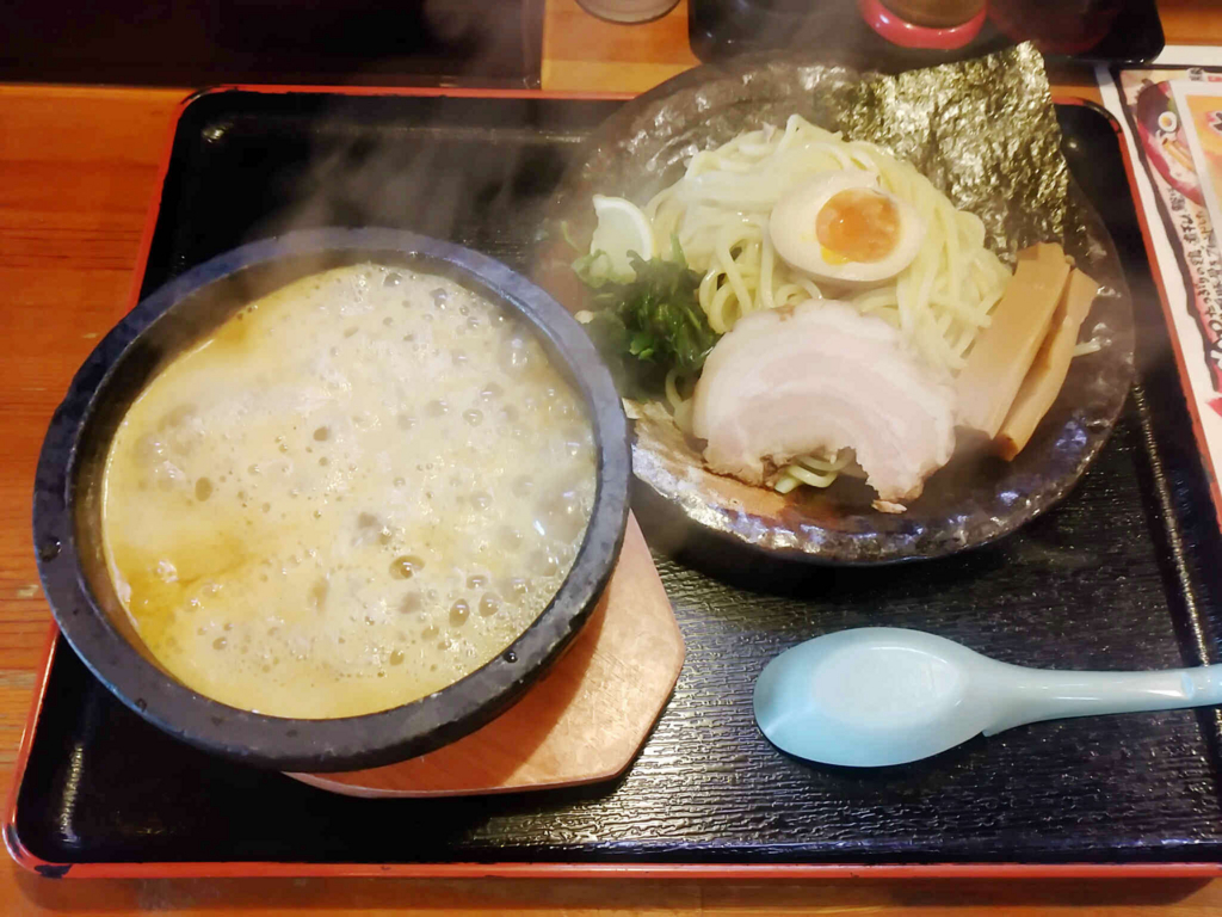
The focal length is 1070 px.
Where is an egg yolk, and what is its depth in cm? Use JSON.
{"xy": [857, 226], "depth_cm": 37.8}
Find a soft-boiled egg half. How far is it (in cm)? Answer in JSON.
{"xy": [846, 229], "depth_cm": 37.9}
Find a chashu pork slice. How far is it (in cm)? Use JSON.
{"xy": [824, 398], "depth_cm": 35.0}
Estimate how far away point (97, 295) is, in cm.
38.6
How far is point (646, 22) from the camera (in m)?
0.460
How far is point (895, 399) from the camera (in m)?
0.346
